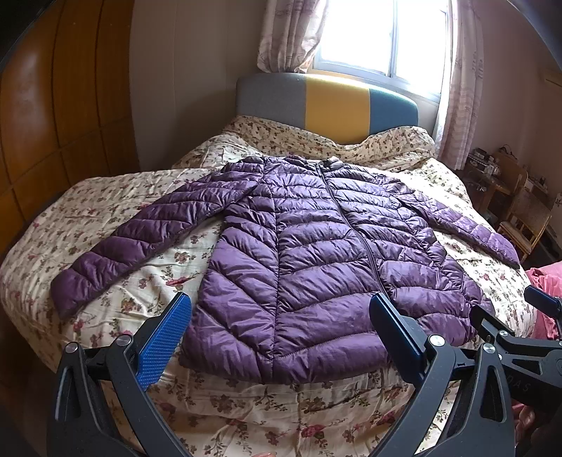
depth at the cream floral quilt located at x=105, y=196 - 0.469 m
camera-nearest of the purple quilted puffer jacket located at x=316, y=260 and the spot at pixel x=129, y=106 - the purple quilted puffer jacket located at x=316, y=260
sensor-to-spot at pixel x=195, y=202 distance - 0.376 m
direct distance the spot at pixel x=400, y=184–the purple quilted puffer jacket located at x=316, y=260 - 0.432 m
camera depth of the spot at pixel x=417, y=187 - 0.614 m
